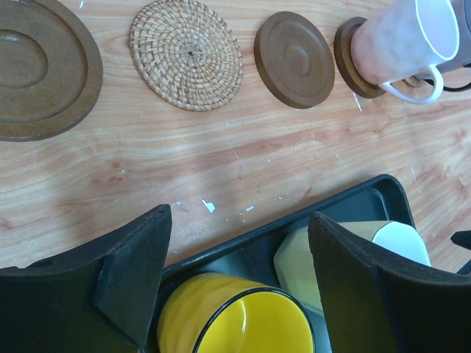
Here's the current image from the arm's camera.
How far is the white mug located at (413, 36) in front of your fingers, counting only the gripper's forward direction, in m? about 0.231 m
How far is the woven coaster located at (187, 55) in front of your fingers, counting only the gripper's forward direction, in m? about 0.167 m
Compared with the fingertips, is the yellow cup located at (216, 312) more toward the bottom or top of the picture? bottom
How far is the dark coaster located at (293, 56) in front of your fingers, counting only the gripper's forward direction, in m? about 0.228 m
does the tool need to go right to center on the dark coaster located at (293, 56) yes
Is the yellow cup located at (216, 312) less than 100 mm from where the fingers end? yes
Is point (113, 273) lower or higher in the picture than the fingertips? lower
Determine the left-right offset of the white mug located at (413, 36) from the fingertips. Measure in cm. 17.9 cm right
